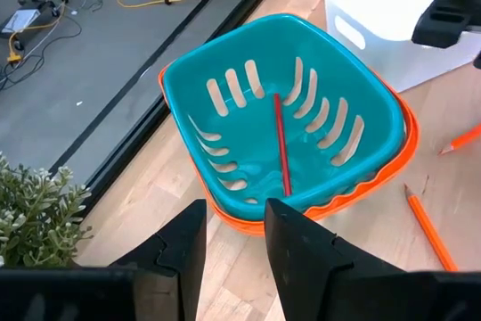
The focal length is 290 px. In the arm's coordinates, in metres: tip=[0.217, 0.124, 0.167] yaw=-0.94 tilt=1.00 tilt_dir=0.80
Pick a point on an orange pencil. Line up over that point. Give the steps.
Orange pencil: at (441, 250)
Where the gripper would land: (276, 304)
Error right in the image ≈ 0.140 m
Error up in the image ≈ 0.034 m
Image right, in the arm's axes = (cos(yaw), sin(yaw)) = (cos(-0.94), sin(-0.94)) = (0.590, -0.808)
Image up, in the arm's axes = (-sin(yaw), cos(yaw)) = (0.808, 0.590)
Move = error right * image right + error up * image up = 0.140 * (0.590, -0.808) + 0.034 * (0.808, 0.590) = (0.110, -0.093) m
Goal = tip + move = (0.217, 0.124) + (0.110, -0.093) = (0.327, 0.031) m
Distance to move = sqrt(0.110^2 + (-0.093)^2) = 0.144 m
Lined up before moving (within 0.02 m)? 0.144 >= 0.02, so no
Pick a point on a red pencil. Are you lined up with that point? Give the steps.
Red pencil: at (276, 96)
Where the gripper would land: (276, 304)
Error right in the image ≈ 0.033 m
Error up in the image ≈ 0.243 m
Image right, in the arm's axes = (cos(yaw), sin(yaw)) = (cos(-0.94), sin(-0.94)) = (0.590, -0.808)
Image up, in the arm's axes = (-sin(yaw), cos(yaw)) = (0.808, 0.590)
Move = error right * image right + error up * image up = 0.033 * (0.590, -0.808) + 0.243 * (0.808, 0.590) = (0.216, 0.117) m
Goal = tip + move = (0.217, 0.124) + (0.216, 0.117) = (0.433, 0.241) m
Distance to move = sqrt(0.216^2 + 0.117^2) = 0.246 m
Lined up (within 0.02 m)? 0.246 >= 0.02, so no
